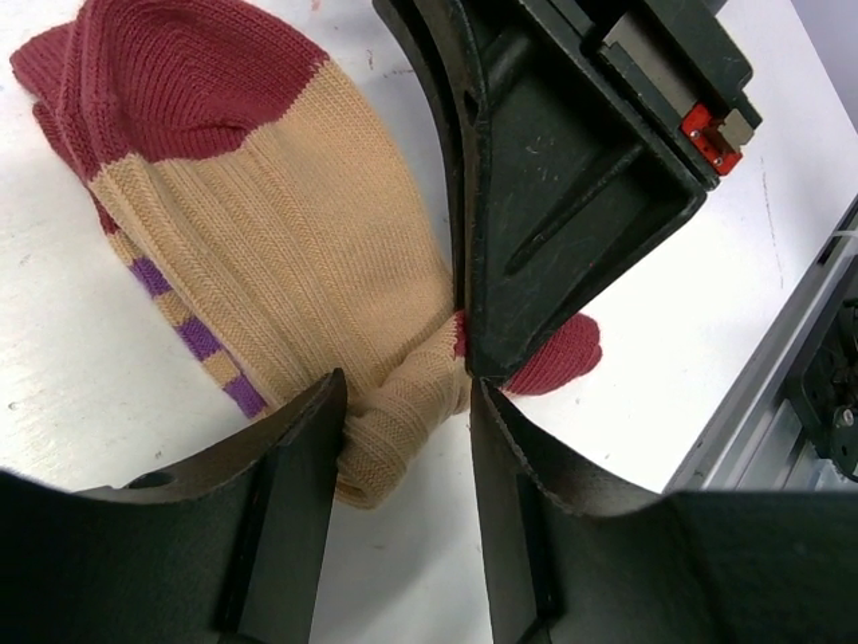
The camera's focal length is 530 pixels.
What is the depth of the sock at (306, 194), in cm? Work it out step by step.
Actual span ≈ 8.7 cm
Opposite edges: (158, 306), (386, 134)
Apparent span = √((386 − 158)² + (306 − 134)²) = 286 px
Depth = focal length × actual span ÷ apparent span = 530 × 8.7 ÷ 286 = 16.1 cm
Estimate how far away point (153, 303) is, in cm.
14.6
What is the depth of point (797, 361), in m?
0.32
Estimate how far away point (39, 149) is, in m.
0.14
